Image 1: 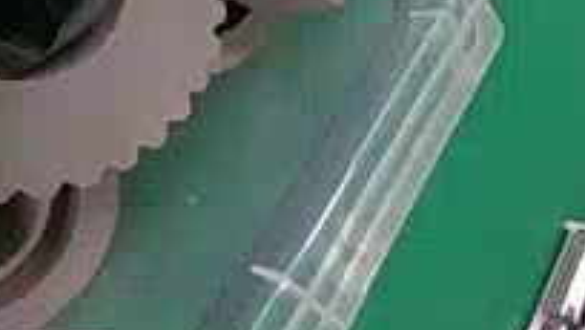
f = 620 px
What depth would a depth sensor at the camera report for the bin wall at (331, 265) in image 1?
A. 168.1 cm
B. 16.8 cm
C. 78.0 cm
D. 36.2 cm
B. 16.8 cm
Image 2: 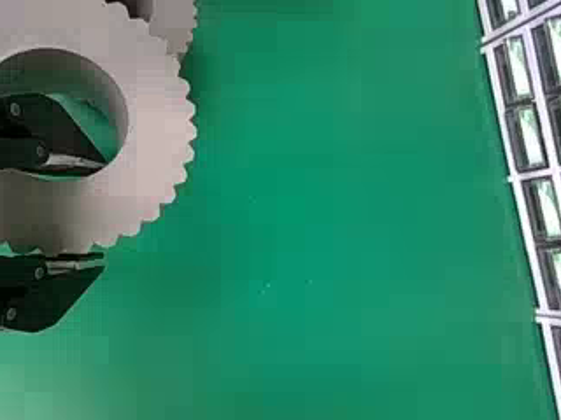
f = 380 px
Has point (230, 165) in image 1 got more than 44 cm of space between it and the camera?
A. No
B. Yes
A. No
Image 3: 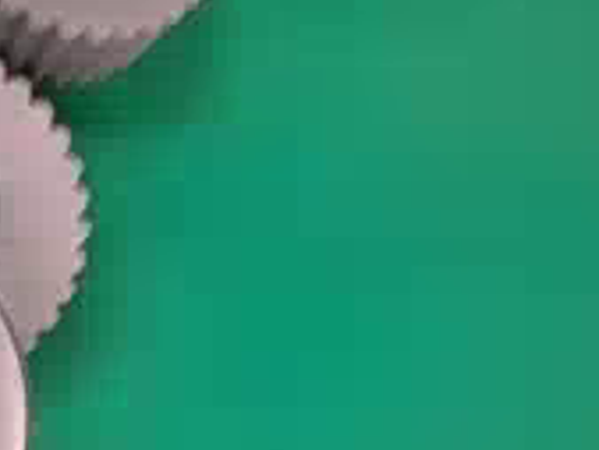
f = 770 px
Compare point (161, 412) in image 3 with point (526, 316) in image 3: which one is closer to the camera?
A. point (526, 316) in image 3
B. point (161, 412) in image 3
B. point (161, 412) in image 3
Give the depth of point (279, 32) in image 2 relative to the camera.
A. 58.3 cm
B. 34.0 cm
B. 34.0 cm
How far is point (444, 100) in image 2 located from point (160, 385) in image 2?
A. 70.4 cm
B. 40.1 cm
B. 40.1 cm
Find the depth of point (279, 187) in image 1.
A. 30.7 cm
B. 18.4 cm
B. 18.4 cm
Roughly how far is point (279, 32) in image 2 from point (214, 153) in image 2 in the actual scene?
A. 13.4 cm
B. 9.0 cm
A. 13.4 cm
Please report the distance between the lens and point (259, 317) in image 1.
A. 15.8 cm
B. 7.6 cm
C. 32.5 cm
A. 15.8 cm
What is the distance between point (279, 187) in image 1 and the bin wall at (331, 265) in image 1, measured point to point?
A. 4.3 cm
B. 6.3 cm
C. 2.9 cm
C. 2.9 cm
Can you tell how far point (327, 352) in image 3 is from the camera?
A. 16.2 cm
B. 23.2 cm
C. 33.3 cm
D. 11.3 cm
C. 33.3 cm
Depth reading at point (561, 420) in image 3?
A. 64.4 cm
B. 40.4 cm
B. 40.4 cm
